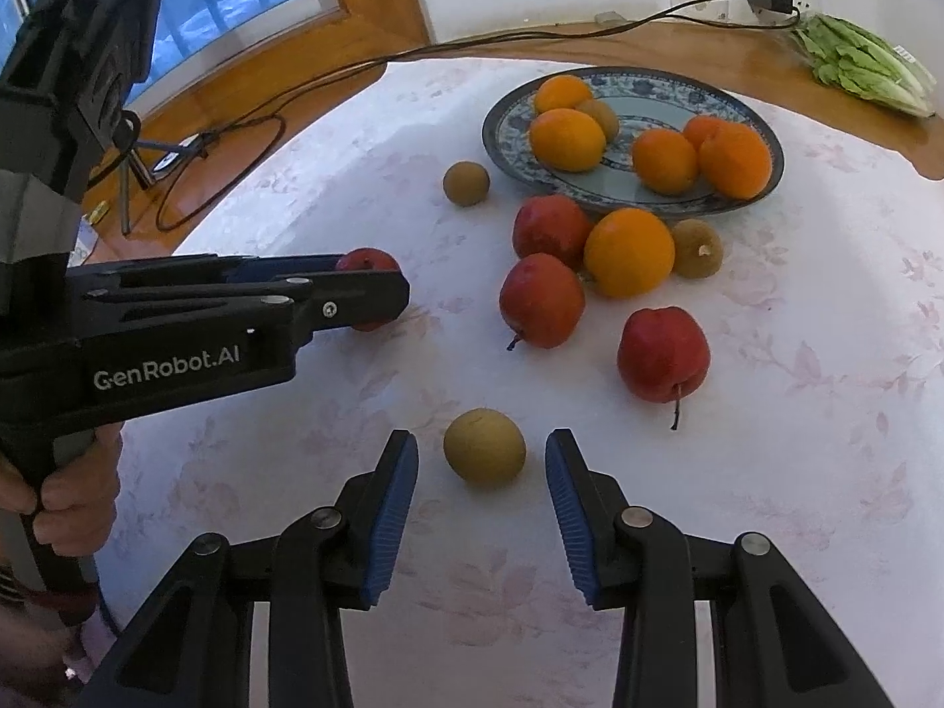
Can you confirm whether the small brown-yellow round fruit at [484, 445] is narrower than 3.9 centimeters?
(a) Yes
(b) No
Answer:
a
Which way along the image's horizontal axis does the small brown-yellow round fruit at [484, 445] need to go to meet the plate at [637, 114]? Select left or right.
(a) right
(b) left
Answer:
a
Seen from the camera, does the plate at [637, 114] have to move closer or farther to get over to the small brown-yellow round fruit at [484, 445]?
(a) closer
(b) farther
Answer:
a
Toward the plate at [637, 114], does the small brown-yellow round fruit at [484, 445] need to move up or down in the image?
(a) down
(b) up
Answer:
b
